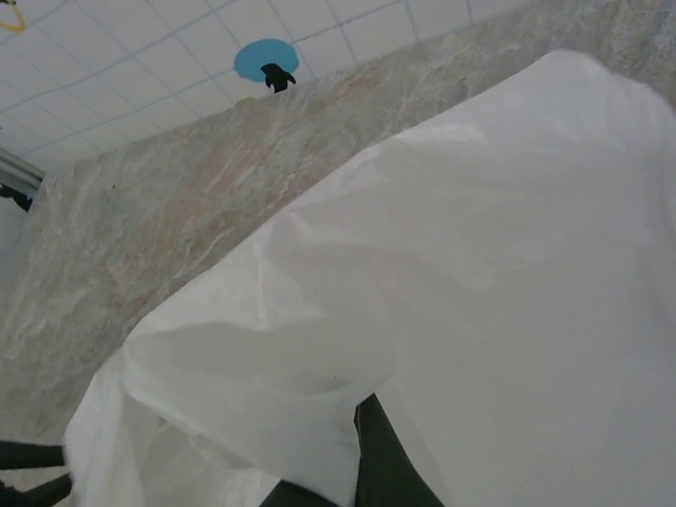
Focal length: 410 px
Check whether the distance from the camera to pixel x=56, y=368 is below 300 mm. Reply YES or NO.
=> NO
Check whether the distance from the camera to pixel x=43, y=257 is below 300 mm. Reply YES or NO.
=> NO
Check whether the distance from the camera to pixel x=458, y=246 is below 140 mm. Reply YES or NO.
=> NO
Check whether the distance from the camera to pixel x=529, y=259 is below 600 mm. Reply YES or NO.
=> YES
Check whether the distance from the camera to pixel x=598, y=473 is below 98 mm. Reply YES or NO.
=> NO
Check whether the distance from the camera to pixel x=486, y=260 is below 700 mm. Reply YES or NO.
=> YES
